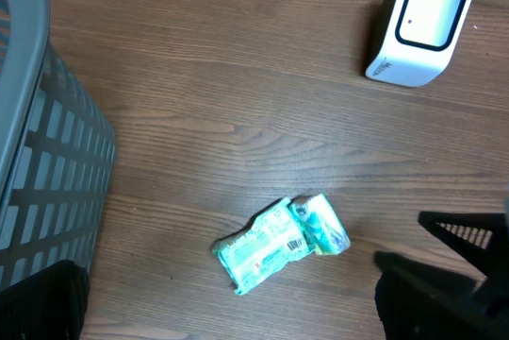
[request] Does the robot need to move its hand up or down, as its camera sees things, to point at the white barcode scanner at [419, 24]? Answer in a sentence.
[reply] The answer is up.
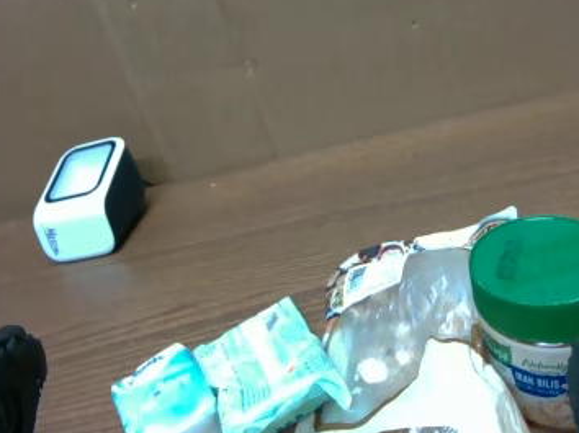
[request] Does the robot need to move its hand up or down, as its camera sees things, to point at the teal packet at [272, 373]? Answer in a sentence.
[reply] The answer is down.
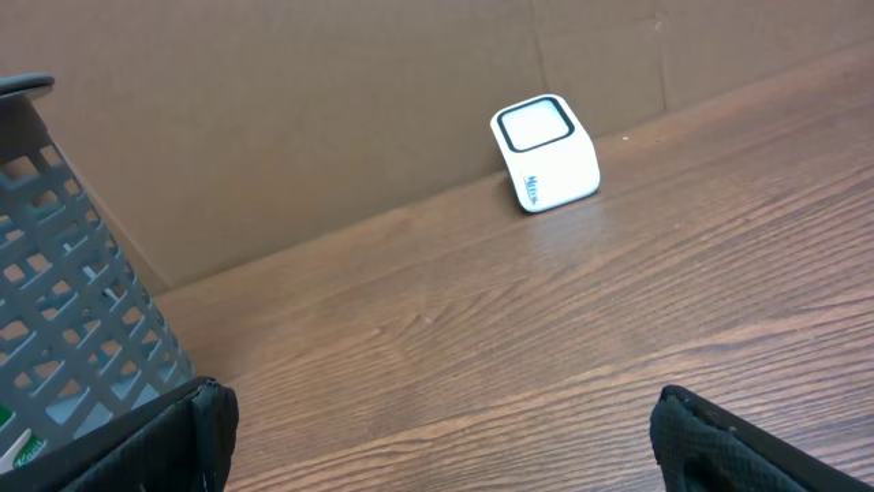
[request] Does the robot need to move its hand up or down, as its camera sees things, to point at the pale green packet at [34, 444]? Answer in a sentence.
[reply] The answer is down.
